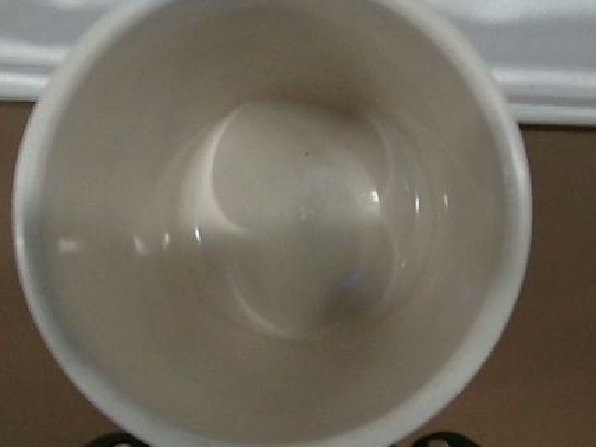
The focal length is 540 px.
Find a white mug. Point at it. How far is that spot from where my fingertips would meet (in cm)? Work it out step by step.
Where the fingertips would meet: pixel (299, 394), depth ≈ 16.4 cm
White mug: pixel (270, 192), depth ≈ 17.2 cm
Forward = object depth − fingertip depth = 17.2 − 16.4 = 0.8 cm
Right of the fingertips ≈ -1.0 cm
Down from the fingertips ≈ -6.2 cm
Straight-line distance = √(forward² + right² + down²) = √(0.8² + (-1.0)² + (-6.2)²) = 6.3 cm
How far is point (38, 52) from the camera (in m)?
0.232
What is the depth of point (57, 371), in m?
0.230
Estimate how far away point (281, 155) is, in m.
0.172
